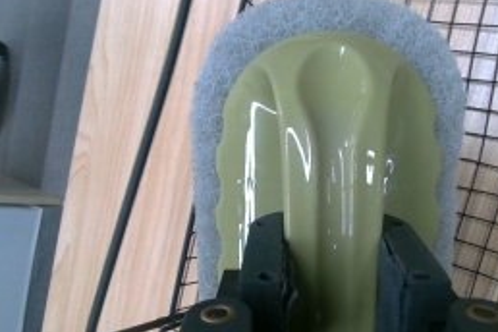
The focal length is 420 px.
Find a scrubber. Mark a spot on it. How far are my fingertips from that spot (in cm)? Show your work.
Where the fingertips would meet: at (319, 252), depth ≈ 11.4 cm
Scrubber: at (331, 101), depth ≈ 8.8 cm
Forward = object depth - fingertip depth = 8.8 - 11.4 = -2.6 cm
Right of the fingertips ≈ 0.0 cm
Down from the fingertips ≈ -3.3 cm
Straight-line distance = sqrt(forward^2 + right^2 + down^2) = sqrt((-2.6)^2 + 0.0^2 + (-3.3)^2) = 4.2 cm
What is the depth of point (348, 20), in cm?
10.2
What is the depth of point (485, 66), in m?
0.201
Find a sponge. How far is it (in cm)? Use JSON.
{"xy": [300, 16], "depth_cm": 10.5}
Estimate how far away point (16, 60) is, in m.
1.550
